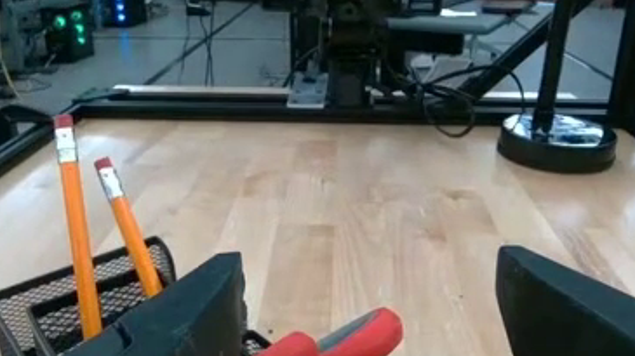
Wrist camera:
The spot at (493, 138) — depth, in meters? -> around 0.692 meters
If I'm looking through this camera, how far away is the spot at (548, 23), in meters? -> around 0.655 meters
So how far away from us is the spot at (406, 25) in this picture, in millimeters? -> around 1127 millimeters
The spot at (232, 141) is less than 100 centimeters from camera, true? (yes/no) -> yes
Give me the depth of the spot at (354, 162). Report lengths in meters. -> around 0.619 meters
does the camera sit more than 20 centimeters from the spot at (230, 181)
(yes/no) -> yes
